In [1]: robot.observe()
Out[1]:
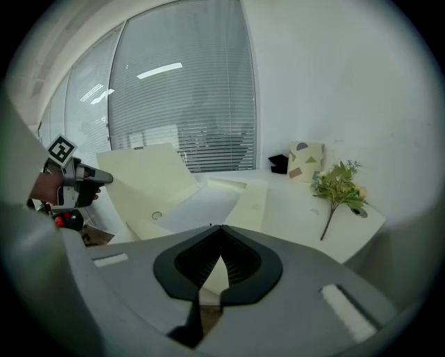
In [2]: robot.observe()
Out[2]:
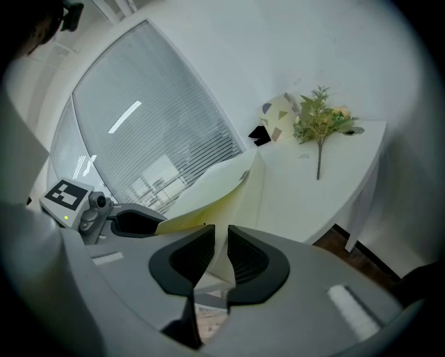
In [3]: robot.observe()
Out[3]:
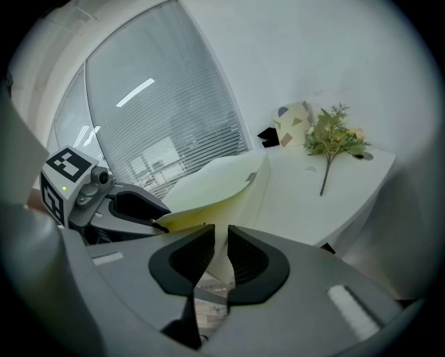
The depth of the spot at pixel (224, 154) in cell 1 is 26.1 in.
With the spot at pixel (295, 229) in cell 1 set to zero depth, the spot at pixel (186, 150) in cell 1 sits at 17.5 in.
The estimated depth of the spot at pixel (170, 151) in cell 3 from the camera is 25.9 in.
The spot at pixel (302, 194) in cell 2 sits 6.1 in from the camera.
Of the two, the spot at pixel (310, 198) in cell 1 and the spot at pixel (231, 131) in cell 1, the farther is the spot at pixel (231, 131) in cell 1.
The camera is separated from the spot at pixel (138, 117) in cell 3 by 21.7 in.
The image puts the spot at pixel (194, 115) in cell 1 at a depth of 22.7 in.
